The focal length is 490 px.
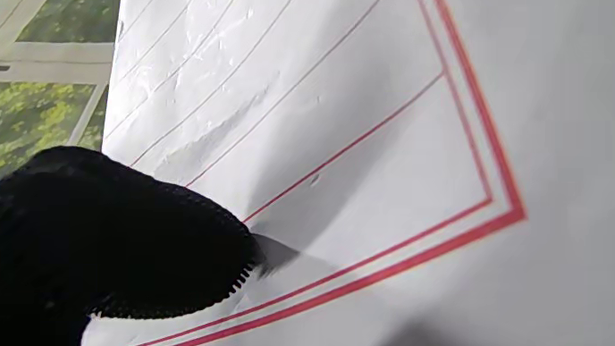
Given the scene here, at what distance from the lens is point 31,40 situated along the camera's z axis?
27.60 inches

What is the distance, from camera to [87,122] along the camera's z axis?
58.6 centimetres

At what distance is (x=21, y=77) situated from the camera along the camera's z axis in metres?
0.657

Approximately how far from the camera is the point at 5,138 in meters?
0.597

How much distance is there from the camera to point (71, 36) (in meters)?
0.684

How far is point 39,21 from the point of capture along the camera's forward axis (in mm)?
723

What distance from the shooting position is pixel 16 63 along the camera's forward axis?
0.680 metres
